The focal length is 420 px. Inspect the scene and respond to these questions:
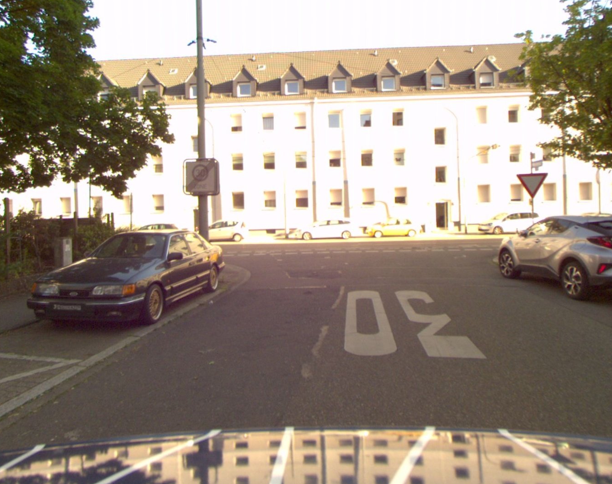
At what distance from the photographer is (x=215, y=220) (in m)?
32.9

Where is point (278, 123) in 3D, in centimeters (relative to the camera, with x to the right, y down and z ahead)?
(-228, -936, 3234)

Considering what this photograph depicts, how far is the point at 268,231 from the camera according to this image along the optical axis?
33312mm

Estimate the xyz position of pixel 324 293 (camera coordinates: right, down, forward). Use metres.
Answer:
(0.38, 1.10, 9.26)

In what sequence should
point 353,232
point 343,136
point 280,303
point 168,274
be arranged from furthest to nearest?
point 343,136
point 353,232
point 280,303
point 168,274

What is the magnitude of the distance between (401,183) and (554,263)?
25092mm

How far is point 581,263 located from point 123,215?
32149 millimetres

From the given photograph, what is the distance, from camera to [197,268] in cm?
819

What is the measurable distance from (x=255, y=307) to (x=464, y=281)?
216 inches

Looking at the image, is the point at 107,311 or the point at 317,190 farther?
the point at 317,190

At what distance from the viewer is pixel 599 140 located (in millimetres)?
15621

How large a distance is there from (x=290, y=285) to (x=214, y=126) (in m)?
25.3

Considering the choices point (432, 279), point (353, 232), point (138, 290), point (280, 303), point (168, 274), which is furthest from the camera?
point (353, 232)

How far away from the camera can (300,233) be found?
29479 millimetres

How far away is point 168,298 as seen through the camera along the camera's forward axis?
6.79 meters

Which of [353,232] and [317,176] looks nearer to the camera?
[353,232]

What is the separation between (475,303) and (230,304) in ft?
15.5

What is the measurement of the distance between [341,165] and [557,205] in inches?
666

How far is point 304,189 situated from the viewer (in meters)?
32.7

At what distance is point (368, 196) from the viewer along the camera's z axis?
1303 inches

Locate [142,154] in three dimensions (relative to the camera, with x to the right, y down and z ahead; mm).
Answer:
(-4523, -2402, 11160)

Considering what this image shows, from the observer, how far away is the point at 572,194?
3275 centimetres

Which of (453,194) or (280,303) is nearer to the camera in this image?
(280,303)
